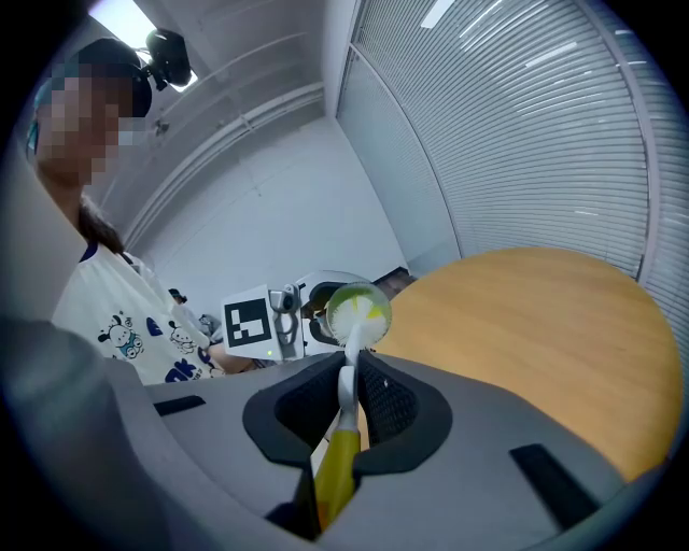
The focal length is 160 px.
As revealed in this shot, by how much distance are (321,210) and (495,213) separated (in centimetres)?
180.7

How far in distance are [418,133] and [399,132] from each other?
0.194m

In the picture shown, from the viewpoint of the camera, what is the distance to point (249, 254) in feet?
6.690

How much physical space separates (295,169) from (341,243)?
1.155m

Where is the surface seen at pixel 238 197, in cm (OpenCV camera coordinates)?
(-152.9, -102.8, 185.4)

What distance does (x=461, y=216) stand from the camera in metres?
0.901

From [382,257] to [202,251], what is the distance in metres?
2.679

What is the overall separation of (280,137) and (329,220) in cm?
136.8

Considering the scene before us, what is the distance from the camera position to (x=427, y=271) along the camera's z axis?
1733 mm

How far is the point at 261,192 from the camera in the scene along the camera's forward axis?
1.876m

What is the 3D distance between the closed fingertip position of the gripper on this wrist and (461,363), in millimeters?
403

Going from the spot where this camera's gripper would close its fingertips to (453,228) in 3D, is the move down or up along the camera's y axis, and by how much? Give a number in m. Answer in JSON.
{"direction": "up", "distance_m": 0.365}

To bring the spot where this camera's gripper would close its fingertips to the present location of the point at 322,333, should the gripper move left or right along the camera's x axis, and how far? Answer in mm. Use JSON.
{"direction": "left", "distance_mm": 32}

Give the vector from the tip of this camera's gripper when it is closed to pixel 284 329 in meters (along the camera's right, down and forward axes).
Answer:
(-0.076, 0.020, 0.086)

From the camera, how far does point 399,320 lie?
1.922ft

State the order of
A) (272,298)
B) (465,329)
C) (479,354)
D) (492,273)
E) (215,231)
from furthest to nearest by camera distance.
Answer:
(215,231) > (492,273) > (465,329) > (479,354) > (272,298)

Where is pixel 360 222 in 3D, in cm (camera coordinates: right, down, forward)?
(12.3, -64.9, 203.8)

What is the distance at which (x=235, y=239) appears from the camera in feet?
6.474

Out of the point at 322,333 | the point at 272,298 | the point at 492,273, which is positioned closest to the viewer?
the point at 272,298

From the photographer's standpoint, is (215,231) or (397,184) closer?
(397,184)

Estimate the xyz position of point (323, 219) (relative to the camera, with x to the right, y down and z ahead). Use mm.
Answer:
(-345, -687, 2011)

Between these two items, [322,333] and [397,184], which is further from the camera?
[397,184]

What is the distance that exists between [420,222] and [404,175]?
432 mm

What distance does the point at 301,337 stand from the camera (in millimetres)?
200

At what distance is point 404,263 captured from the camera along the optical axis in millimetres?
2234

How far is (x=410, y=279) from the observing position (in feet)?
7.301

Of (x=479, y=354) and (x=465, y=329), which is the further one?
(x=465, y=329)
